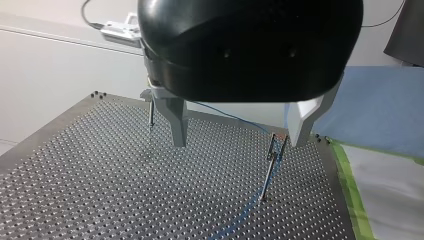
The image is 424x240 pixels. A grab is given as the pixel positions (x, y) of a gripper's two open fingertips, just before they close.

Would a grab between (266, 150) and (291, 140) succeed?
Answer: Yes

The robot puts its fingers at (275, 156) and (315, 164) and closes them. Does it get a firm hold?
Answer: No

